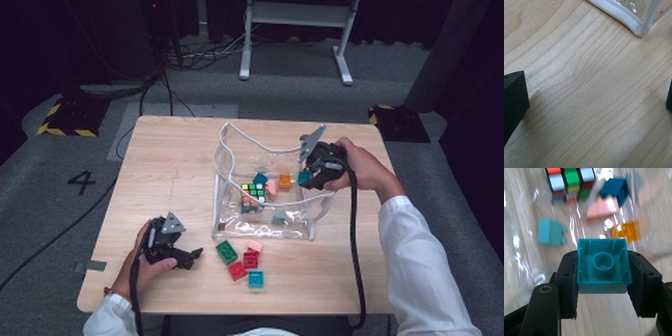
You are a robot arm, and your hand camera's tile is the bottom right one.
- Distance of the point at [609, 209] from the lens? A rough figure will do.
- 8 in
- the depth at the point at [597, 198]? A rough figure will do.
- 9 in
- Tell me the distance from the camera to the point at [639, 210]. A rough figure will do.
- 10 in
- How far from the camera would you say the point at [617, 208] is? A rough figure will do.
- 8 in
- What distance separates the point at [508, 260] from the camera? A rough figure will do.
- 8 in
